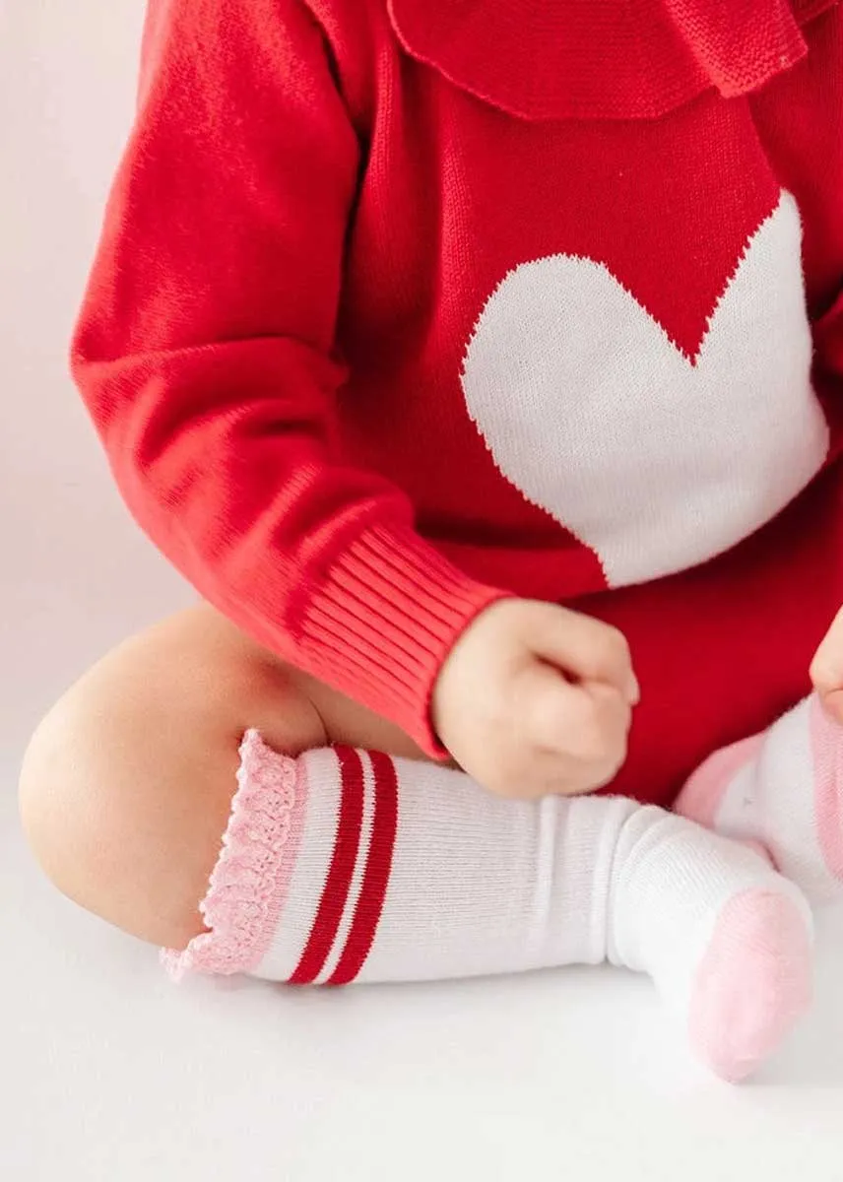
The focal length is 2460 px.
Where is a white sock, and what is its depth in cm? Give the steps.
Location: (495, 893)
Opposite edges: (226, 846), (808, 946)
Apparent size = √((808 − 226)² + (946 − 846)²) = 591 px
True size ≈ 17.5 cm
Distance = focal length × true size ÷ apparent size = 2460 × 17.5 ÷ 591 = 72.8 cm
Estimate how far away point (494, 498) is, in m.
0.775
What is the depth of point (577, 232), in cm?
73.2
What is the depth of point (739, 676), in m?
0.813
